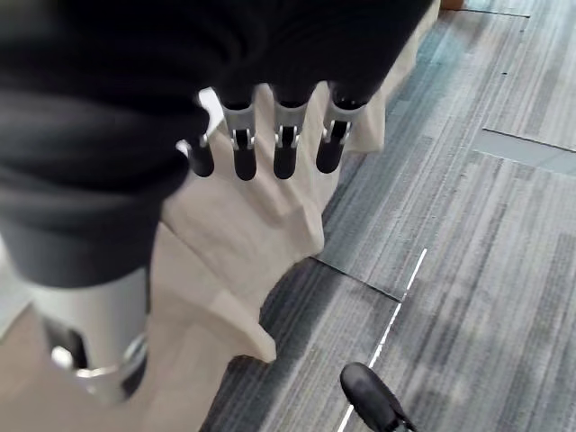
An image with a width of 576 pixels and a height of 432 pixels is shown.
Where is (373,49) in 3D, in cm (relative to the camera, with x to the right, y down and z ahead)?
(2.3, -4.6, 7.2)

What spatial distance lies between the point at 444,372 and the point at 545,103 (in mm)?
766

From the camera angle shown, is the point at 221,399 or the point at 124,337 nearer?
the point at 124,337

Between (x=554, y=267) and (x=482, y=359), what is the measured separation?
247 mm

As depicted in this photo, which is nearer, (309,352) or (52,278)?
(52,278)

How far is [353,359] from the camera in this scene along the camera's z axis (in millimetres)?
563

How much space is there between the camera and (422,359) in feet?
1.768

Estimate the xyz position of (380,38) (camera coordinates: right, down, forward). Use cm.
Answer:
(2.4, -4.7, 6.9)

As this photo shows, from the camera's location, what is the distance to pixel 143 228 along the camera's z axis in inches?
2.54

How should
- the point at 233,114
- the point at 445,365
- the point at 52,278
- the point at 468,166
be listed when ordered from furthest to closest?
the point at 468,166
the point at 445,365
the point at 233,114
the point at 52,278

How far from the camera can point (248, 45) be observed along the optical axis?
60 millimetres

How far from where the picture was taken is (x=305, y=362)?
22.82 inches

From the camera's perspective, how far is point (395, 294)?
0.599m

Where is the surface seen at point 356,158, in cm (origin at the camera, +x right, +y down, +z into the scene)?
(20.7, -20.3, 77.8)

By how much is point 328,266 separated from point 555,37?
3.316 feet

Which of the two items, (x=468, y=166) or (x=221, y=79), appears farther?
(x=468, y=166)

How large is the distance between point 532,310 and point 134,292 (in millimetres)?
713

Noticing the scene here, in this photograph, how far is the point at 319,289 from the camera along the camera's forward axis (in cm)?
63.5

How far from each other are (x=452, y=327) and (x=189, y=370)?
1.605ft

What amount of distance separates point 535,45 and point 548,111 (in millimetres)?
275

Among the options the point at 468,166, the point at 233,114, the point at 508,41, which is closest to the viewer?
the point at 233,114

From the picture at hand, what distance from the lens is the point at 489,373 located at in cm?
51.0

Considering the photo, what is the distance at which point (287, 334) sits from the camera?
0.610 m
